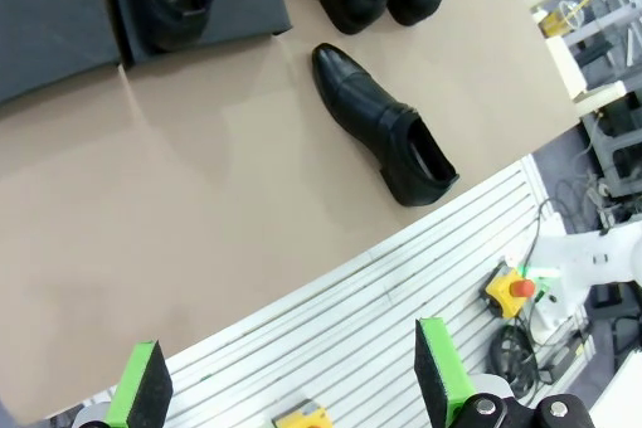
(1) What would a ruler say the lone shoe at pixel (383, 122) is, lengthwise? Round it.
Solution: 27 centimetres
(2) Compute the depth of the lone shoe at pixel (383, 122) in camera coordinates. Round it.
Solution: 58 centimetres
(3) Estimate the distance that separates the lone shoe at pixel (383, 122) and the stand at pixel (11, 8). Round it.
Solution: 48 centimetres
